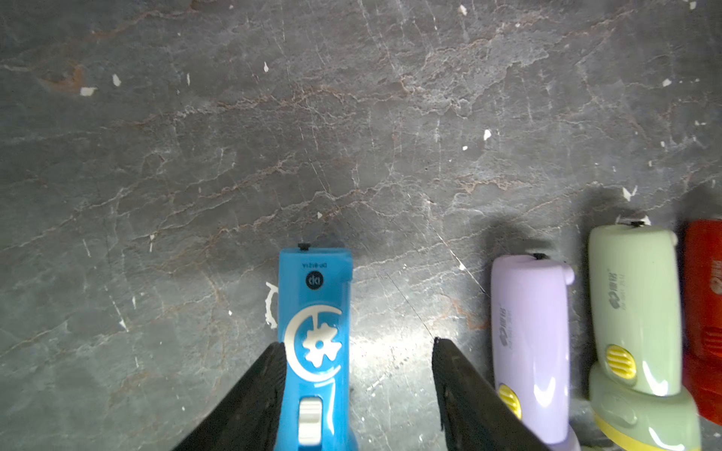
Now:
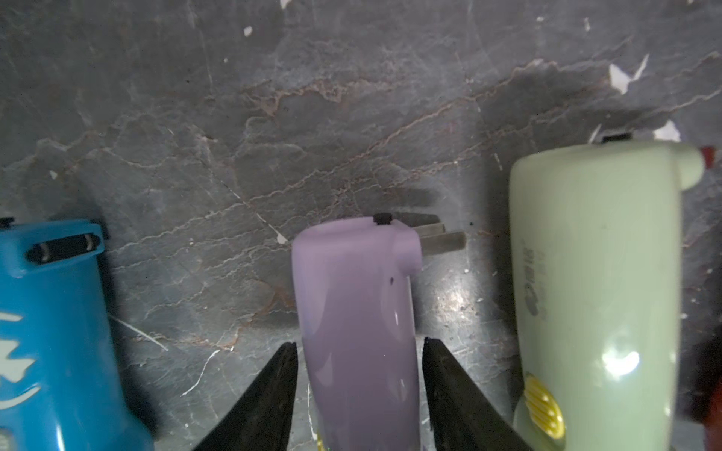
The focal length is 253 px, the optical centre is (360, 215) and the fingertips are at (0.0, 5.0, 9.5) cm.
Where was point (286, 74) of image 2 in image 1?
[481, 172]
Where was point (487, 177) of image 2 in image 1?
[573, 237]
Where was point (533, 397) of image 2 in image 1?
[614, 357]
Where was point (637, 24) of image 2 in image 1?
[632, 172]
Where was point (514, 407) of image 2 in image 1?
[588, 375]
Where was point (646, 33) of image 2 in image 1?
[636, 176]
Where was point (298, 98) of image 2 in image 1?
[485, 185]
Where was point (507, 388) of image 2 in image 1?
[578, 367]
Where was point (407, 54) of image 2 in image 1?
[540, 171]
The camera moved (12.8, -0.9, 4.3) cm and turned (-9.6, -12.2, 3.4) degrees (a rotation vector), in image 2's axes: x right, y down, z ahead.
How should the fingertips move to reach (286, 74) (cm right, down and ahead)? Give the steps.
Match in image 1: (481, 172)
Lens distortion: small
Without the rotation = (481, 172) rotated by (9.6, 12.2, -3.4) degrees = (560, 106)
Disparity in x = 560 - 286 = 274 px
Pixels from centre = 560 - 360 = 200 px
Depth = (focal length × move right - pixels from centre × move ahead) / disparity = (253 × 12.8 - 200 × 4.3) / 274 = (3238.4 - 860) / 274 = 2378.4 / 274 = 8.7 cm
Right of the camera ≈ -2.6 cm
Down from the camera ≈ -4.5 cm
From the fingertips = (right, down, depth) - fingertips = (-2.6, -4.5, 8.7) - (0.0, 5.0, 9.5) = (-2.6, -9.5, -0.8) cm
Is that point where the fingertips would close? no
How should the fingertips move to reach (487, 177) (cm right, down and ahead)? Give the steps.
Match in image 1: (573, 237)
Lens distortion: small
Without the rotation = (573, 237) rotated by (9.6, 12.2, -3.4) degrees = (688, 177)
Disparity in x = 688 - 487 = 201 px
Pixels from centre = 688 - 360 = 328 px
Depth = (focal length × move right - pixels from centre × move ahead) / disparity = (253 × 12.8 - 328 × 4.3) / 201 = (3238.4 - 1410.4) / 201 = 1828 / 201 = 9.1 cm
Right of the camera = (x - centre x) × depth / focal length = (487 - 360) × 9.1 / 253 = 4.6 cm
Down from the camera = (y - centre y) × depth / focal length = (177 - 215) × 9.1 / 253 = -1.4 cm
From the fingertips = (right, down, depth) - fingertips = (4.6, -1.4, 9.1) - (0.0, 5.0, 9.5) = (4.6, -6.4, -0.4) cm
Is that point where the fingertips would close? no
